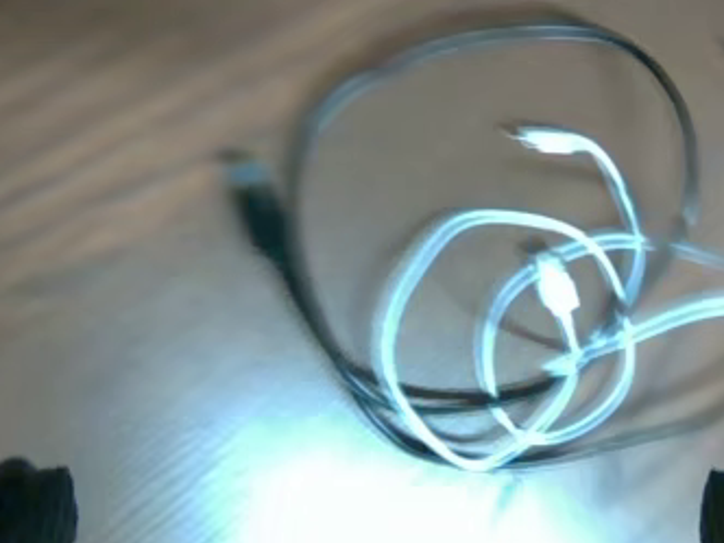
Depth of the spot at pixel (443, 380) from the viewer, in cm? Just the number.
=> 31.0
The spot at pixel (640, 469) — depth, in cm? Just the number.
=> 34.1
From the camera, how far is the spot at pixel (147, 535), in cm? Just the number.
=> 28.0
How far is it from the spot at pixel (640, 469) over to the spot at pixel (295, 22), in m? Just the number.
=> 0.261
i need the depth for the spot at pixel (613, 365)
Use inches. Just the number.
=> 13.1
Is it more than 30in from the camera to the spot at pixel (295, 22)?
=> No.
